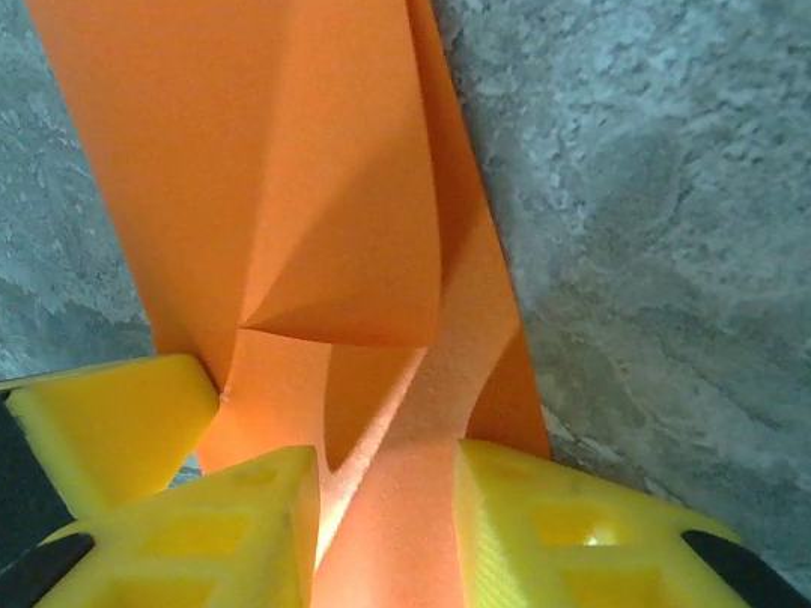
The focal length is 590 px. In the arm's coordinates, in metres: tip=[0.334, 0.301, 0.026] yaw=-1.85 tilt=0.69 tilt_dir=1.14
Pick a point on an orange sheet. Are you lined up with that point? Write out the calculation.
Orange sheet: pixel (239, 38)
Going straight down, the gripper lands at: (413, 448)
Error right in the image ≈ -0.031 m
Error up in the image ≈ 0.065 m
Image right, in the arm's axes = (cos(yaw), sin(yaw)) = (cos(-1.85), sin(-1.85)) = (-0.276, -0.961)
Image up, in the arm's axes = (-sin(yaw), cos(yaw)) = (0.961, -0.276)
Move = error right * image right + error up * image up = -0.031 * (-0.276, -0.961) + 0.065 * (0.961, -0.276) = (0.071, 0.012) m
Target = tip + move = (0.334, 0.301) + (0.071, 0.012) = (0.405, 0.313) m
Distance to move = sqrt(0.071^2 + 0.012^2) = 0.072 m
Lined up (within 0.02 m)? 0.072 >= 0.02, so no
